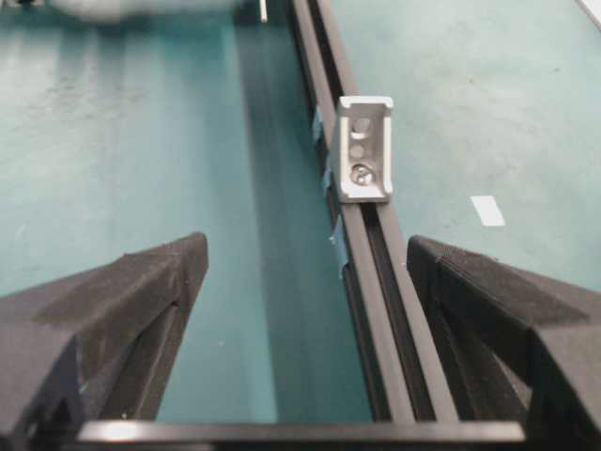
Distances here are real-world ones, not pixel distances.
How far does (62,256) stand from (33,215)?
0.086 ft

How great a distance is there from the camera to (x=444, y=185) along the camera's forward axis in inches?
11.03

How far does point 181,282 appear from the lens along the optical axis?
14.7cm

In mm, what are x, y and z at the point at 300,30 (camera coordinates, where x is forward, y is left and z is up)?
(302, -5, 97)

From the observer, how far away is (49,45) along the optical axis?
0.324 m

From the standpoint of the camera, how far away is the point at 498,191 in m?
0.281

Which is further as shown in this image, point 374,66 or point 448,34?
point 448,34

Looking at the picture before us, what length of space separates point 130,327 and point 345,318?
0.118 meters

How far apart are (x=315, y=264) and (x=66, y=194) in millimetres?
111

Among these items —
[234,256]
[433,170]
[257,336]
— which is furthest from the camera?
[433,170]

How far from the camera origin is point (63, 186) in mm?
258

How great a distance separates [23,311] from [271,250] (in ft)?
0.476

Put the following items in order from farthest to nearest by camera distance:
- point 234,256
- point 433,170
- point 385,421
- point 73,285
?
point 433,170, point 234,256, point 385,421, point 73,285

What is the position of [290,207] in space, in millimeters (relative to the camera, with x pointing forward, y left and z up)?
(262, 0, 6)

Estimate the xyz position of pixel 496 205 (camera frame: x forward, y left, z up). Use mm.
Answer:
(274, -94, 8)

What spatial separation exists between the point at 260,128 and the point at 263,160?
0.89 inches

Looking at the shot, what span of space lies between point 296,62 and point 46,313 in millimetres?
233

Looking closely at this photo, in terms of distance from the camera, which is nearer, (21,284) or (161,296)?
(161,296)

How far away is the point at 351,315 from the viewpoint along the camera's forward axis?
0.204 meters

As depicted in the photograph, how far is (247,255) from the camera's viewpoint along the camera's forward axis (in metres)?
0.243

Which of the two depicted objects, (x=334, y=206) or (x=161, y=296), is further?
(x=334, y=206)

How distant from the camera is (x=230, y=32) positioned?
1.140 feet

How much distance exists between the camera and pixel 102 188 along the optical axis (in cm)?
26.0
